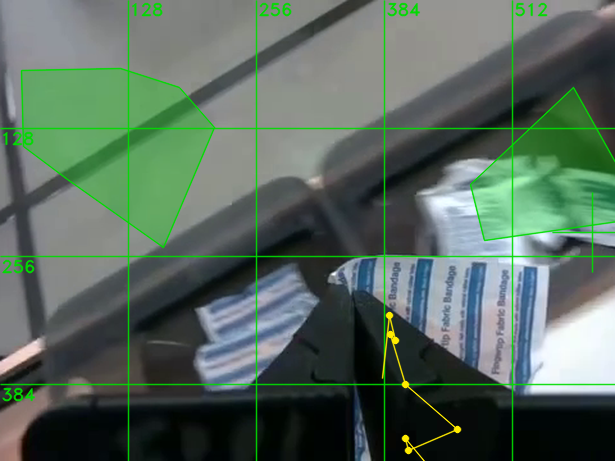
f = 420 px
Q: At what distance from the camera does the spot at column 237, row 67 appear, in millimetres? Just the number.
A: 1554
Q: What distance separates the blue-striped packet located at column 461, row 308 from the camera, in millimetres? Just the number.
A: 120
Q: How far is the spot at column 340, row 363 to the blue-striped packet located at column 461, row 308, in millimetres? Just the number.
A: 65
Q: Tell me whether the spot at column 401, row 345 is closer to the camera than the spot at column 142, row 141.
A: yes
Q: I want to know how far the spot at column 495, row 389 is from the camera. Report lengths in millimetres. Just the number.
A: 59
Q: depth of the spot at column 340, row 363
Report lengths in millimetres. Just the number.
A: 67
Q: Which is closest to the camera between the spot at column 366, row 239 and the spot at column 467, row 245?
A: spot at column 467, row 245
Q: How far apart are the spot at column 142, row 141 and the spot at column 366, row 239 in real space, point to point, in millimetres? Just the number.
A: 1439
